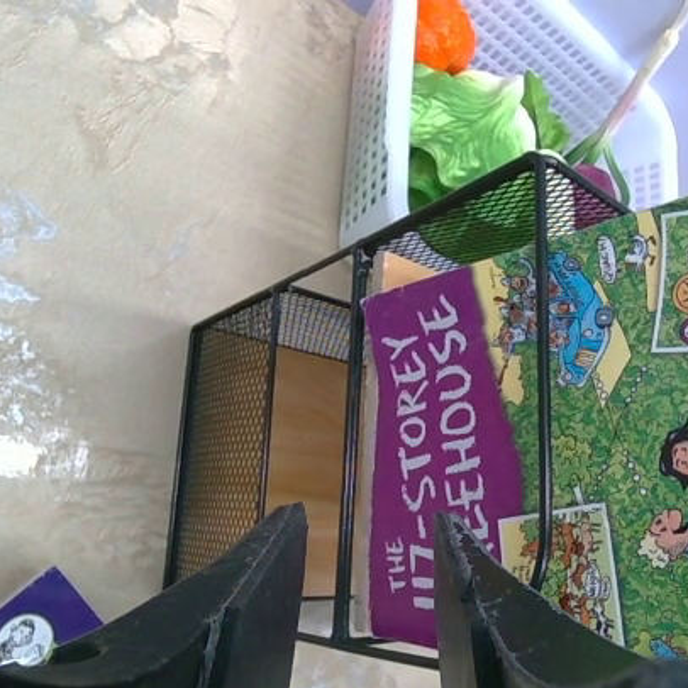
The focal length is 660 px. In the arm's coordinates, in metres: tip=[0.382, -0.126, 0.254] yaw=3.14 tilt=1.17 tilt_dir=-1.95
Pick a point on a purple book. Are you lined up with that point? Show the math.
Purple book: pixel (44, 614)
Where the gripper would land if lowered vertically: (60, 525)
Offset right in the image ≈ -0.012 m
Offset up in the image ≈ -0.039 m
Image right, in the arm's axes = (cos(yaw), sin(yaw)) = (cos(3.14), sin(3.14)) = (-1.000, 0.002)
Image up, in the arm's axes = (-sin(yaw), cos(yaw)) = (-0.002, -1.000)
Move = offset right × image right + offset up × image up = -0.012 × (-1.000, 0.002) + (-0.039) × (-0.002, -1.000) = (0.012, 0.039) m
Target = tip + move = (0.382, -0.126) + (0.012, 0.039) = (0.394, -0.087) m
Distance to move = √(0.012² + 0.039²) = 0.041 m
Lined up (within 0.02 m)? 0.041 ≥ 0.02, so no
